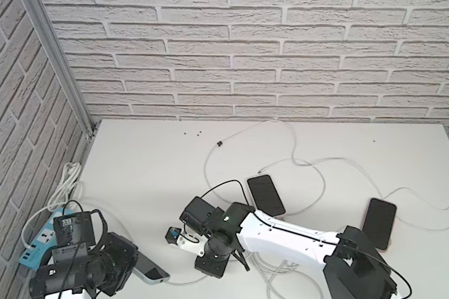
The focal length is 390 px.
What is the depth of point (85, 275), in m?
0.543
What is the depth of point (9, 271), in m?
0.875
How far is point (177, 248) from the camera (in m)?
0.847
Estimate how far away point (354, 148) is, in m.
1.186
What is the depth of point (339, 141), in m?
1.202
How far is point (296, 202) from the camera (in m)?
1.047
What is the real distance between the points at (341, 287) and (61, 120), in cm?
92.4
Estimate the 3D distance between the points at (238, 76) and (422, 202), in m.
0.619
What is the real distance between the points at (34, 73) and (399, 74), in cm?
97.6
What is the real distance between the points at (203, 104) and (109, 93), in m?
0.282
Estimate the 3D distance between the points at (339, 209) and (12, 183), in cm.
80.1
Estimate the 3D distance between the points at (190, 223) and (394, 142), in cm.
72.5
